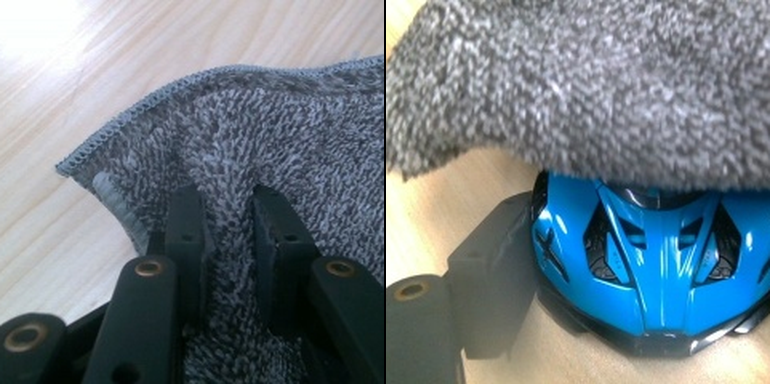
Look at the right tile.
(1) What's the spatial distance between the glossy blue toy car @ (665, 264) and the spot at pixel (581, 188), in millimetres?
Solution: 24 mm.
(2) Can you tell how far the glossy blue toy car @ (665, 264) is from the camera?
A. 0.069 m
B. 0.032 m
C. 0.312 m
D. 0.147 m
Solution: A
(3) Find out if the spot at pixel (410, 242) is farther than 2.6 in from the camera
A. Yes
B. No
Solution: A
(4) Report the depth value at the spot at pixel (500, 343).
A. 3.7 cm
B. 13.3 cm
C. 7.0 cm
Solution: C
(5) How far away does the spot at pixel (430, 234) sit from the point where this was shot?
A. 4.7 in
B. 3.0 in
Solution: A
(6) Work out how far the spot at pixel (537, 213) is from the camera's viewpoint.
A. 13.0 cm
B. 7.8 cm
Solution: B
